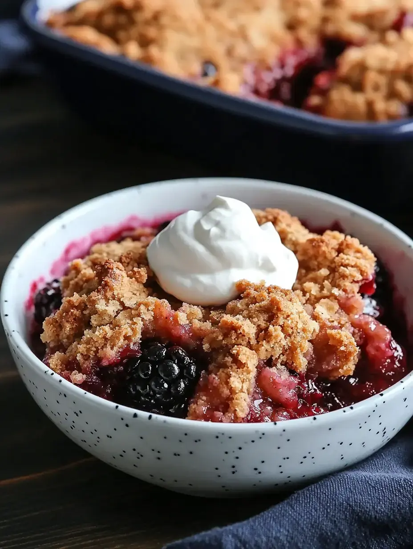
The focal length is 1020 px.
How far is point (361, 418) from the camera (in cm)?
30.0
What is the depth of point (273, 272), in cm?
33.4
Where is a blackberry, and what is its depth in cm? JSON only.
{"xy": [162, 379], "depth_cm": 30.7}
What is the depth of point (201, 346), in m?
0.32
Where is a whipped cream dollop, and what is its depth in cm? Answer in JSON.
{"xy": [219, 254], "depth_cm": 33.2}
